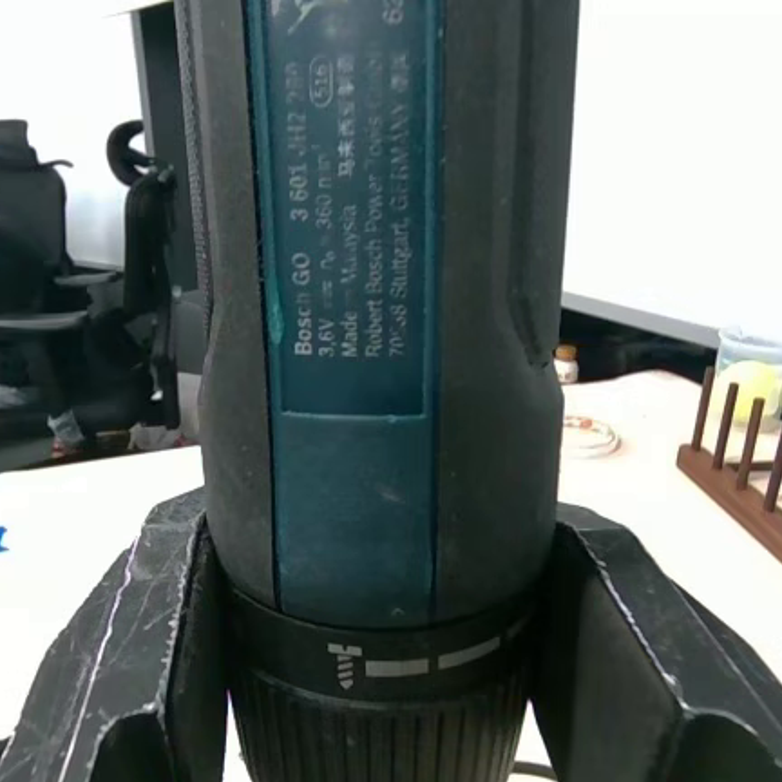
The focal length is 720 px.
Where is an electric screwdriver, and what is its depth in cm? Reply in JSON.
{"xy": [381, 143], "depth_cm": 5.7}
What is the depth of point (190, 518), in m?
0.077
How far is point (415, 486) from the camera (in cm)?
6.3
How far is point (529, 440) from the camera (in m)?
0.066
